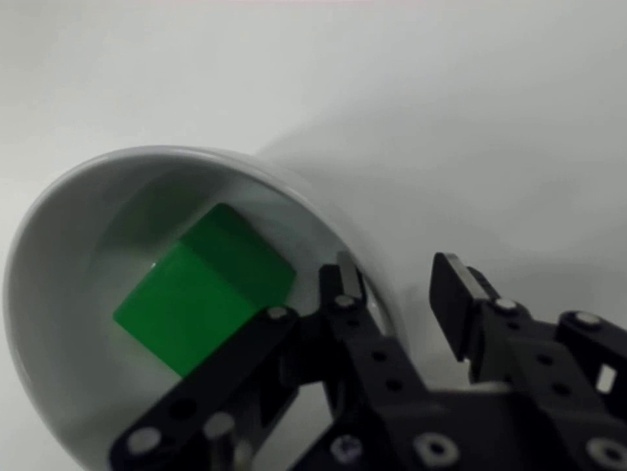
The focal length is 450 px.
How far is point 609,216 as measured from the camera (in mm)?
202

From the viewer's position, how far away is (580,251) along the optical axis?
207 mm

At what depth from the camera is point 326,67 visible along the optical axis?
0.210 meters

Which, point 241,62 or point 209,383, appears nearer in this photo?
point 209,383

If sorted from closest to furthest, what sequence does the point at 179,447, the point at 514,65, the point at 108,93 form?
the point at 179,447 → the point at 514,65 → the point at 108,93

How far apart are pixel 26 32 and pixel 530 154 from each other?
0.262m

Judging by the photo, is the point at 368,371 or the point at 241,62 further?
the point at 241,62

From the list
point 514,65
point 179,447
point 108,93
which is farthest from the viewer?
point 108,93

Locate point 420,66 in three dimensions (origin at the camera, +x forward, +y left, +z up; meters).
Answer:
(0.203, -0.048, 0.076)

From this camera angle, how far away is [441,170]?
0.210 meters

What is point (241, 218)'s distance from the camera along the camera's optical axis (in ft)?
0.742

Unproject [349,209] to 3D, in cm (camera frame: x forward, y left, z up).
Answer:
(22.1, -1.7, 1.3)

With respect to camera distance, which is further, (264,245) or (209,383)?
(264,245)

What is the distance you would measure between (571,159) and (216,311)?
0.167 meters

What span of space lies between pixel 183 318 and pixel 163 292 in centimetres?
1.4

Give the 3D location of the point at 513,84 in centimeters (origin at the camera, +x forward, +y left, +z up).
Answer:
(19.8, -8.7, 6.6)

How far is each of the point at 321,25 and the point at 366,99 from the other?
3.9 centimetres

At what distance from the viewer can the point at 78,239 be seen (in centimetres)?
19.4

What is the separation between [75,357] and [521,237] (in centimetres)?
20.9

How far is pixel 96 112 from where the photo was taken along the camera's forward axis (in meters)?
0.237

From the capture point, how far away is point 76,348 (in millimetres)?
196

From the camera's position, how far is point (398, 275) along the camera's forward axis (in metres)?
0.226

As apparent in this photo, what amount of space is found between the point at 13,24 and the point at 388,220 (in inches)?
8.86
